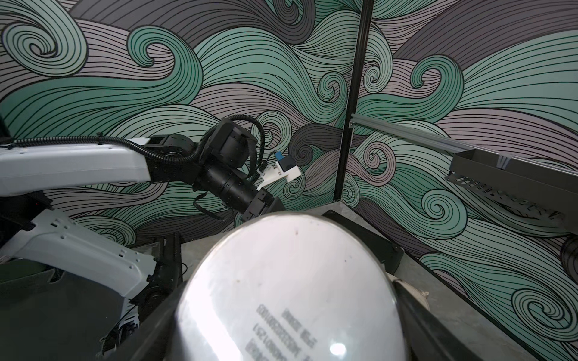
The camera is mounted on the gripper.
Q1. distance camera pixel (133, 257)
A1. ~40.6 centimeters

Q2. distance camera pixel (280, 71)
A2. ~71.4 centimeters

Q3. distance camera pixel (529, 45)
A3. ~44.8 centimeters

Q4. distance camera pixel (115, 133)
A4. ~56.1 centimeters

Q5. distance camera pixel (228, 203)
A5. ~36.6 centimeters

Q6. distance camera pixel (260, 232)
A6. ~8.4 centimeters

